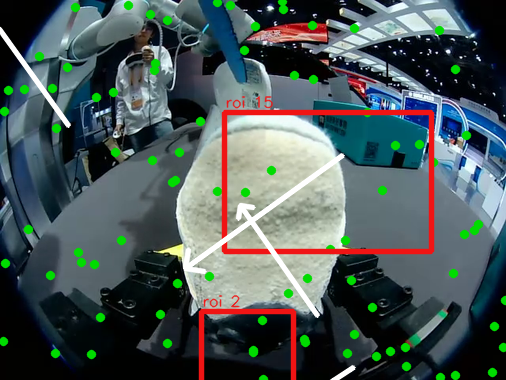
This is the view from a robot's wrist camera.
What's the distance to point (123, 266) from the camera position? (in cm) 11.0 cm
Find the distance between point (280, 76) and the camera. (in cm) 215.5 cm
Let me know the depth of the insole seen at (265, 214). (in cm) 5.2 cm
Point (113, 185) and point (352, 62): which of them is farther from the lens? point (352, 62)
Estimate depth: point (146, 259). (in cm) 6.5 cm
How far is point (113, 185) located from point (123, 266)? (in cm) 21.8 cm
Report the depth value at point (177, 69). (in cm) 201.7 cm
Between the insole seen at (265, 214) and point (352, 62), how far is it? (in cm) 583.7 cm
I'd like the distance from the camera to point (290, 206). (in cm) 5.2 cm
